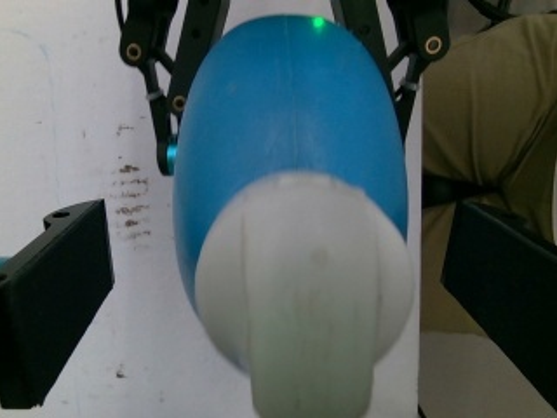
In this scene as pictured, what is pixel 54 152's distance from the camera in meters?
0.302

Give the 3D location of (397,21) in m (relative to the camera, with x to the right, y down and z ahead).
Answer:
(0.040, -0.063, 0.130)

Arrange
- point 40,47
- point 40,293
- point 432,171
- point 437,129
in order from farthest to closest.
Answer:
point 432,171
point 437,129
point 40,47
point 40,293

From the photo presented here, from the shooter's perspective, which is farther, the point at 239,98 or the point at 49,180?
the point at 49,180

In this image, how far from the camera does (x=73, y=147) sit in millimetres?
302

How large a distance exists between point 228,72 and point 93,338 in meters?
0.316

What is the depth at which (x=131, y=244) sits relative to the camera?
313mm

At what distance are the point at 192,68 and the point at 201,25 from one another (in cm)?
1.4

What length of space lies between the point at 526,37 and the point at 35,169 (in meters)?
0.507

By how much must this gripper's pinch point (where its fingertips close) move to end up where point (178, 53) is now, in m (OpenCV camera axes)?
(-0.033, -0.060, 0.011)

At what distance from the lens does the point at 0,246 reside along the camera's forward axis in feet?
1.011

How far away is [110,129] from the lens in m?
0.302

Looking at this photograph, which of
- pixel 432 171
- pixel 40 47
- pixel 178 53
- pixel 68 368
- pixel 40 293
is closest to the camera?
pixel 40 293

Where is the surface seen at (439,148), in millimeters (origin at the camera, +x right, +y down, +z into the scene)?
(188, -71, 463)

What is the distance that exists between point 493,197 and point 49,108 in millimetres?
501

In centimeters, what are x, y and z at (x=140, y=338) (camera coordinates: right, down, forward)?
(-12.2, 11.4, 32.2)

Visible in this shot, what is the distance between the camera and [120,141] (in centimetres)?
30.4

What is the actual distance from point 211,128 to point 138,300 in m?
0.278

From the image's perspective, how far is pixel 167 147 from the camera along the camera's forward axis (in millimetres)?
146

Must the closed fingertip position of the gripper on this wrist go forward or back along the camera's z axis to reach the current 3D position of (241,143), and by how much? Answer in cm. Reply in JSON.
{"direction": "back", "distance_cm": 3.7}

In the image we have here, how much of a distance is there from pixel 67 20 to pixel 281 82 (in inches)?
11.89

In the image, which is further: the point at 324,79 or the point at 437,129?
the point at 437,129

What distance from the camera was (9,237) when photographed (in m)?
0.308

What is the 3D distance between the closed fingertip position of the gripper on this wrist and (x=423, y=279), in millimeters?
395

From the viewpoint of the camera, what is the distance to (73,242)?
0.080m

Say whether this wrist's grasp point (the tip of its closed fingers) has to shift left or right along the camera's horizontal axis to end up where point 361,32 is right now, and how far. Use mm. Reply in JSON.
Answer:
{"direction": "right", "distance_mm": 27}

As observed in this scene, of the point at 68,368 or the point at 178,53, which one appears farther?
the point at 68,368
